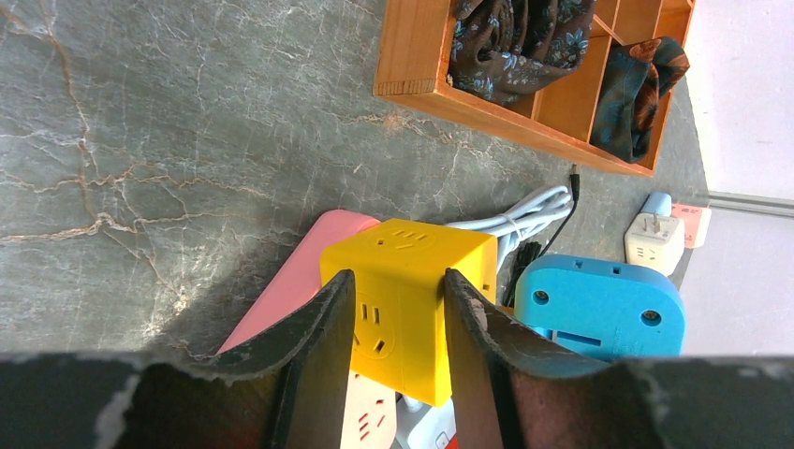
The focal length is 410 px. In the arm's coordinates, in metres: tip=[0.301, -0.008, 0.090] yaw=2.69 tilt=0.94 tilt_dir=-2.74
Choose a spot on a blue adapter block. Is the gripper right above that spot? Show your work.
Blue adapter block: pixel (610, 306)
Going straight down, the gripper lands at: (394, 274)
Offset right in the image ≈ 0.046 m
Offset up in the image ≈ -0.007 m
Image right, in the arm's axes = (cos(yaw), sin(yaw)) = (cos(2.69), sin(2.69)) = (-0.900, 0.436)
Image up, in the arm's axes = (-sin(yaw), cos(yaw)) = (-0.436, -0.900)
Move = offset right × image right + offset up × image up = 0.046 × (-0.900, 0.436) + (-0.007) × (-0.436, -0.900) = (-0.038, 0.026) m
Goal = tip + move = (0.301, -0.008) + (-0.038, 0.026) = (0.263, 0.018) m
Length of the move = √((-0.038)² + 0.026²) = 0.046 m
Lined up (within 0.02 m)? 0.046 ≥ 0.02, so no
